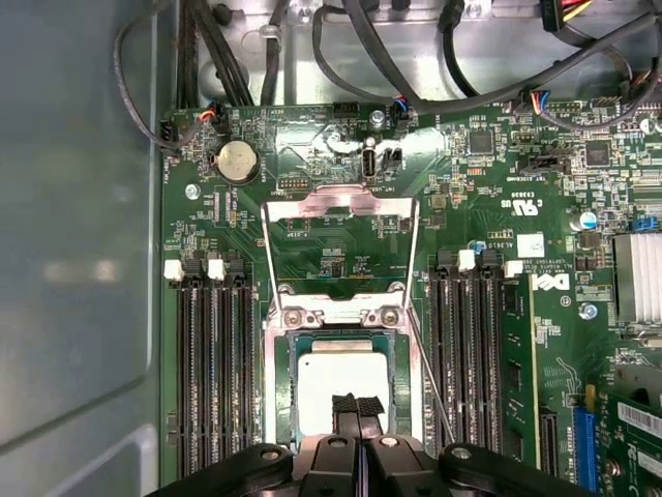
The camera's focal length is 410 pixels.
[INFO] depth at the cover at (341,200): 15.4 cm
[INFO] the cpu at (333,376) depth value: 19.2 cm
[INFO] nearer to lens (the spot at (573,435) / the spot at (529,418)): The spot at (529,418)
